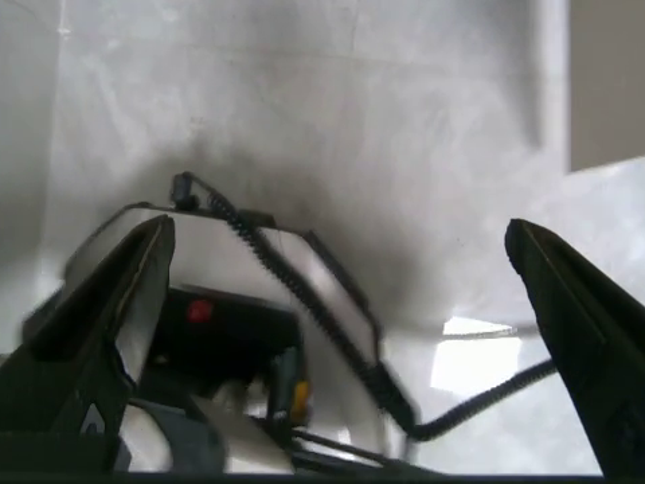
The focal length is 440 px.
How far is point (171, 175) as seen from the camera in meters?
0.810

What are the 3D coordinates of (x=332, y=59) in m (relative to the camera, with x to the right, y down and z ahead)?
(0.016, -0.314, 0.757)

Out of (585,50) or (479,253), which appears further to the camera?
(479,253)

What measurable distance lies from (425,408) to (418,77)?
57.0 cm

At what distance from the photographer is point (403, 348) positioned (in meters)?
0.774

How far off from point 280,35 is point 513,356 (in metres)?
0.683

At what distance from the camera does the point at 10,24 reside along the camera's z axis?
0.715m

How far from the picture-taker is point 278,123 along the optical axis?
776 mm

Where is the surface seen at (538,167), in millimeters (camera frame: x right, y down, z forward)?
(347, -120, 715)

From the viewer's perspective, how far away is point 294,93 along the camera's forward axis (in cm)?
76.9

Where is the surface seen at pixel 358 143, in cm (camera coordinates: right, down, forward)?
(6.0, -16.9, 75.6)

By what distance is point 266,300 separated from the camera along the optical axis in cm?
55.5

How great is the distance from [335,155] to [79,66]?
1.722 feet

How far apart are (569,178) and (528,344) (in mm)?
279

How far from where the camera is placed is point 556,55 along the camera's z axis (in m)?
0.703

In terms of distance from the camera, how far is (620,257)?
70.2 cm

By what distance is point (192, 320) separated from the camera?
1.780 feet

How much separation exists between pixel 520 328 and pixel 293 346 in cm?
41.7

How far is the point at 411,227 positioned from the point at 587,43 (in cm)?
36.1

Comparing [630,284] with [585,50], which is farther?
[630,284]
